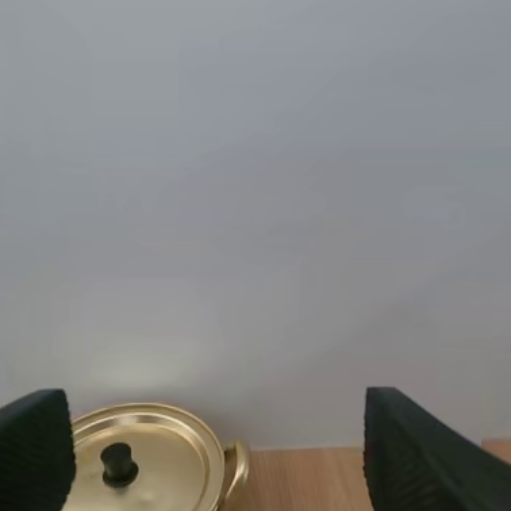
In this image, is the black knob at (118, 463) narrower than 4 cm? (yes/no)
yes
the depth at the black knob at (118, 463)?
40.1 cm
